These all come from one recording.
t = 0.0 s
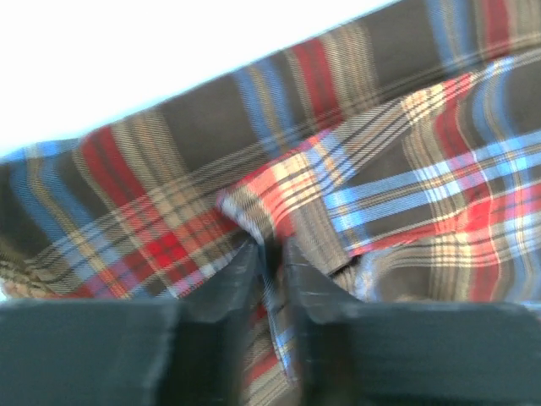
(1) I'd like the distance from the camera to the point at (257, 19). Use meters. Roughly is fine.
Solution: 0.17 m
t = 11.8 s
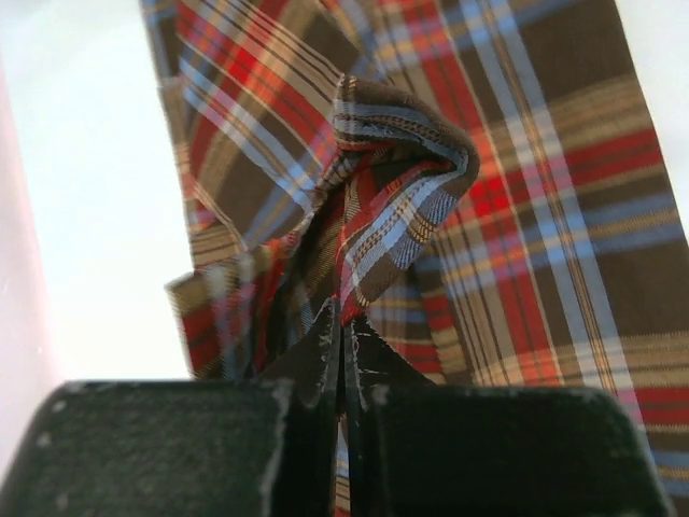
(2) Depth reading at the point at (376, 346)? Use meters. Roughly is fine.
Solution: 0.10 m
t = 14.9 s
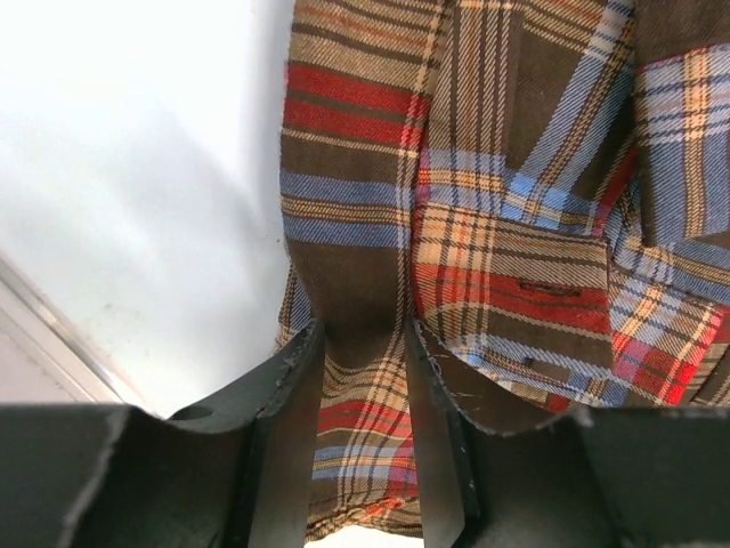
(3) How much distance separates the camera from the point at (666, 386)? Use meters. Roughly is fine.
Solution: 0.16 m
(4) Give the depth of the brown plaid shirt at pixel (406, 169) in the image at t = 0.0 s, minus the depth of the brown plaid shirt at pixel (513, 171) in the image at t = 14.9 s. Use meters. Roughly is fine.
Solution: 0.02 m
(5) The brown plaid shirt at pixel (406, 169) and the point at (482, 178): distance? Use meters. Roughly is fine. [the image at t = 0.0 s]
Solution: 0.04 m
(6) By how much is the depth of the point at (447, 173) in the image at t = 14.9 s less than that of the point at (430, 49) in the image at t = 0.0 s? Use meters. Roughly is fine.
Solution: 0.03 m
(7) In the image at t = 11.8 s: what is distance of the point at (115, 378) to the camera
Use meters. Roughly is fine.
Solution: 0.39 m
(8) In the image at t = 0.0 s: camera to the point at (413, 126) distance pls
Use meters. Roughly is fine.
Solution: 0.17 m
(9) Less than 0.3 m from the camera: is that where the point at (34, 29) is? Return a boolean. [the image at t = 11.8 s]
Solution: False
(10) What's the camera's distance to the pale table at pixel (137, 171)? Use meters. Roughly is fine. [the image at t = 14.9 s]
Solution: 0.15 m
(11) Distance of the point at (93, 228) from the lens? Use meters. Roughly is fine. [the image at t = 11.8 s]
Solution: 0.38 m
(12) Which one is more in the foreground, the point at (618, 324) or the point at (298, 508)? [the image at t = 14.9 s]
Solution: The point at (298, 508)
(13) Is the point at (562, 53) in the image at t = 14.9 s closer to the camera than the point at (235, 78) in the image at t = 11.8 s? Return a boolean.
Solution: True
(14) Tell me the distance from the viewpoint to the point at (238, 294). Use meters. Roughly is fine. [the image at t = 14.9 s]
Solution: 0.17 m
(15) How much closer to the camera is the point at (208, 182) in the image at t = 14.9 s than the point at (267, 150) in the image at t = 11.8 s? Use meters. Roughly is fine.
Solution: 0.10 m
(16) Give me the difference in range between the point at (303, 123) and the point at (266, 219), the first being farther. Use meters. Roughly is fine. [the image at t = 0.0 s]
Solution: 0.03 m
